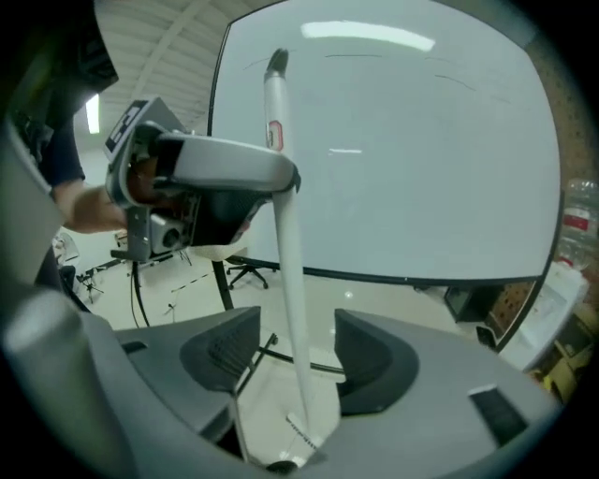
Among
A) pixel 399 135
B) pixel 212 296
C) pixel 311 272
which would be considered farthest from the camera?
pixel 212 296

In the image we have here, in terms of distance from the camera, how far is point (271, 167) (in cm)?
7.8

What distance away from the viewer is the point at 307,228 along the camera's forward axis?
29.5 centimetres

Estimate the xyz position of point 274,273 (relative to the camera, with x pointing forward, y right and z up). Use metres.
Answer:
(1.878, -0.330, -0.485)

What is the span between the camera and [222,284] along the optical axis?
43.2cm

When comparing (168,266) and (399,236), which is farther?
(168,266)

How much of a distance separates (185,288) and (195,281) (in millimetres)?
177

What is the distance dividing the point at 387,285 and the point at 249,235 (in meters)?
1.721

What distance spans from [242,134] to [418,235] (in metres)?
0.439

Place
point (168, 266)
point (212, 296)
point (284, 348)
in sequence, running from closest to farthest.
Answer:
point (284, 348)
point (212, 296)
point (168, 266)

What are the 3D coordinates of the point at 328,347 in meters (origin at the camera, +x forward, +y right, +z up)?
(0.879, 0.222, -0.809)

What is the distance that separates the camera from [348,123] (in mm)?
211

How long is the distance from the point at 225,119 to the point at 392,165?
1.340 ft

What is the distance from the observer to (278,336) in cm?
98.9

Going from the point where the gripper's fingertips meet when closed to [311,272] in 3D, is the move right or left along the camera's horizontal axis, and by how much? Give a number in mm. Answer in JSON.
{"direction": "right", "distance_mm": 35}

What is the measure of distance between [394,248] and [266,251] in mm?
286

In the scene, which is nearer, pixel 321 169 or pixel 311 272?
pixel 321 169

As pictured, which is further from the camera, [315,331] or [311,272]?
[315,331]

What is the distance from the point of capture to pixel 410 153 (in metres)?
0.192

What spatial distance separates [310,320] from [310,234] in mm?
1121

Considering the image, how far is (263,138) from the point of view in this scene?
269 millimetres

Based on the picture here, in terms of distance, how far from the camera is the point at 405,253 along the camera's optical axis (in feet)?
0.789

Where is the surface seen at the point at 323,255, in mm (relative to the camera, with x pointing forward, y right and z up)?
(300, 53, -38)

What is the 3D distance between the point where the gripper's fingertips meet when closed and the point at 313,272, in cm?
21.2

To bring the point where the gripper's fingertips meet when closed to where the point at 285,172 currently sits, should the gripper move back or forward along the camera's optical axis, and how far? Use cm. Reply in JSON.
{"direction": "back", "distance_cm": 2.3}

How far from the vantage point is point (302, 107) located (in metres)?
0.225

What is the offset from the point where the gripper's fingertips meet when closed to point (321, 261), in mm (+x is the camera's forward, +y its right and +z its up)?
(198, 56, 2)
